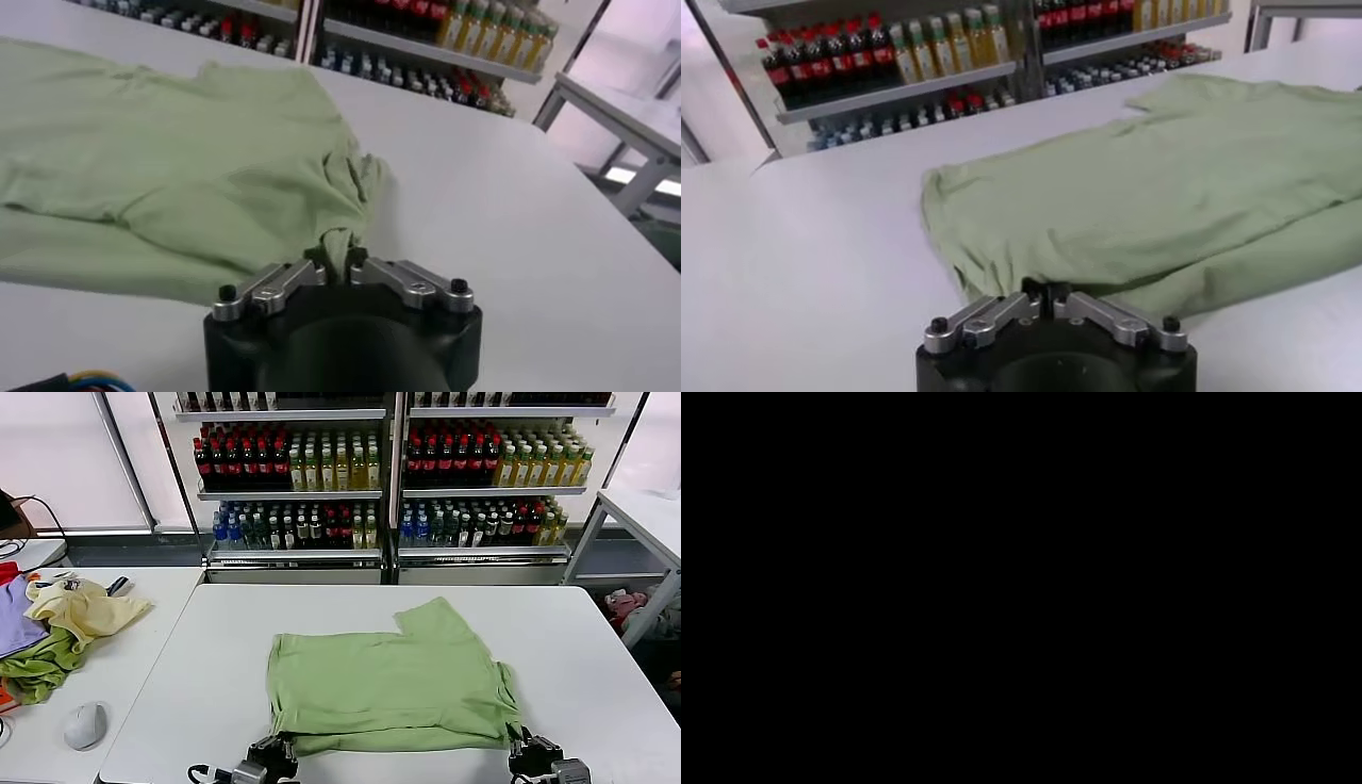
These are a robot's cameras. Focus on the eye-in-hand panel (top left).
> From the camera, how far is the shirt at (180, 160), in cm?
30.9 cm or so.
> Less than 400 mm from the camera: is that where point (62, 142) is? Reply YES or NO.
YES
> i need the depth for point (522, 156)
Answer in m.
Roughly 0.515 m from the viewpoint.
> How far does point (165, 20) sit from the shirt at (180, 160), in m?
1.321 m or so.
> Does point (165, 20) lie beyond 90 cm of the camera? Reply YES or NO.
YES
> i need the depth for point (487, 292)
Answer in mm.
I'd say 275 mm.
